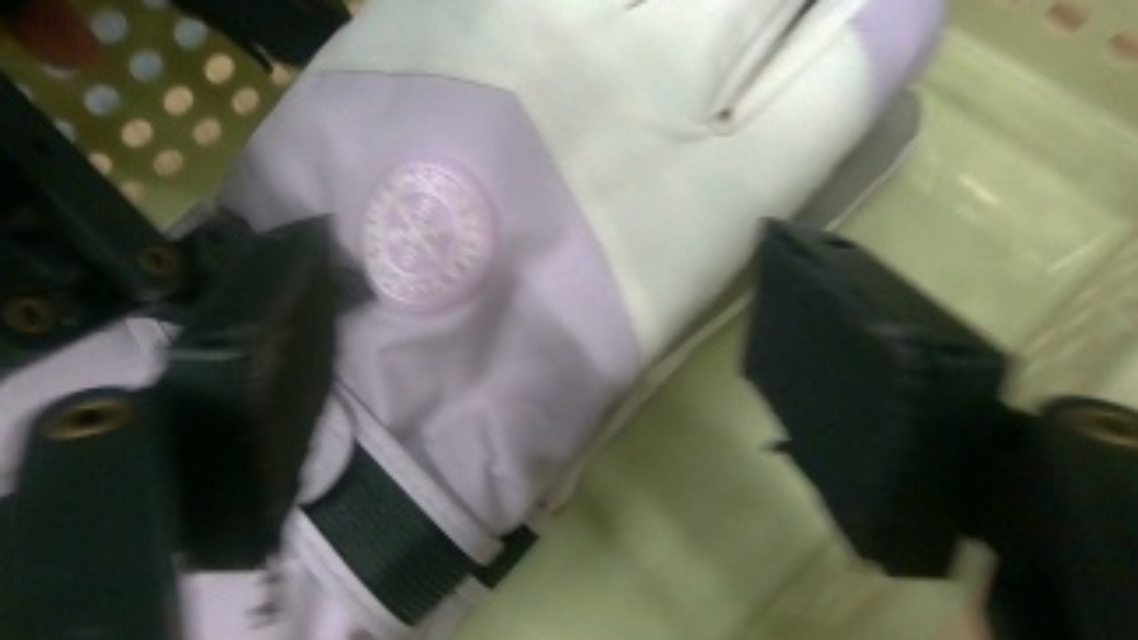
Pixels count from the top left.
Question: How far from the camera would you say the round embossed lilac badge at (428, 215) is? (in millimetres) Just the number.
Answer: 139

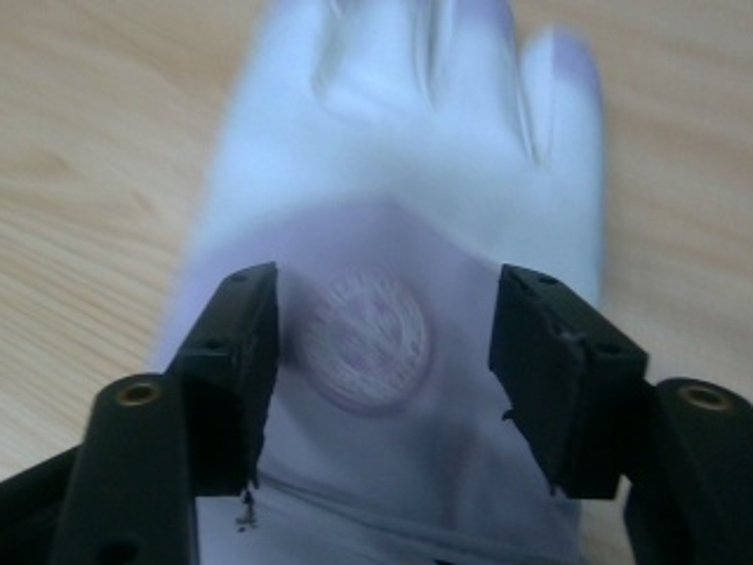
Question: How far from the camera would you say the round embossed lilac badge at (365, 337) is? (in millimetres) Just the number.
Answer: 92

